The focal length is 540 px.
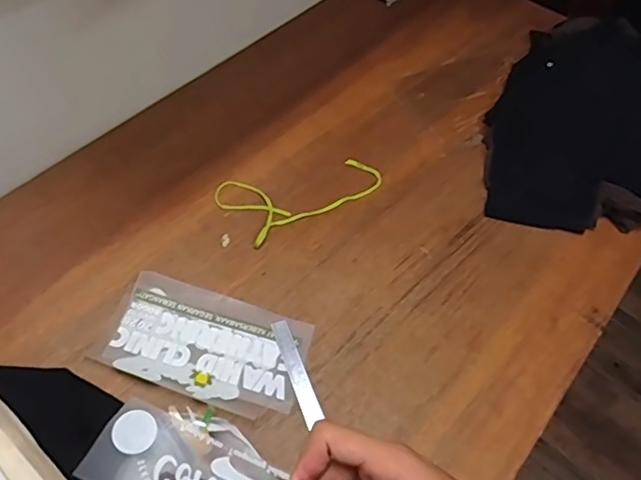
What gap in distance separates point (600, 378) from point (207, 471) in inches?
57.08

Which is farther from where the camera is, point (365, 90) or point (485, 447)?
point (365, 90)

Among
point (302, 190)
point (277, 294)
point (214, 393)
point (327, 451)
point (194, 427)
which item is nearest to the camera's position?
point (327, 451)

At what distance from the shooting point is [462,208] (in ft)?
3.233

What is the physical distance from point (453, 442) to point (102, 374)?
497 millimetres

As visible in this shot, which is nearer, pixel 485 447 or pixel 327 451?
pixel 327 451

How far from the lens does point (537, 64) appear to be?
1.255 metres

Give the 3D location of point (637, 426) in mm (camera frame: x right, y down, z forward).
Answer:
(930, 550, 1651)

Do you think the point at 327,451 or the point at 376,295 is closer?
the point at 327,451

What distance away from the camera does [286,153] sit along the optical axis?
999mm

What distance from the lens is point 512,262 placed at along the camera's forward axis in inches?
37.02

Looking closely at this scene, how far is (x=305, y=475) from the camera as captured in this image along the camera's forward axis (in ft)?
0.980

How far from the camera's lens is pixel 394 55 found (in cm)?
128.0

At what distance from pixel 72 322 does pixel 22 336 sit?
70 mm

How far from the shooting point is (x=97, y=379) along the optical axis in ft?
2.434

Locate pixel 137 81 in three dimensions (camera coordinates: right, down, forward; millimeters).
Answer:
(-373, -323, 1081)

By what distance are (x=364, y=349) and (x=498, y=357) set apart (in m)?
0.208

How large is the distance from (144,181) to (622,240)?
86.4cm

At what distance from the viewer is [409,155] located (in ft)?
3.531

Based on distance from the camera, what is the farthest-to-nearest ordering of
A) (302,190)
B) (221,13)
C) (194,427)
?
(221,13), (302,190), (194,427)

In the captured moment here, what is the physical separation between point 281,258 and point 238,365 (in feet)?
0.634

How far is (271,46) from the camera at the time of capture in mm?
1223

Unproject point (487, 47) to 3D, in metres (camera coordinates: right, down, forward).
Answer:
(0.397, -0.459, 1.318)
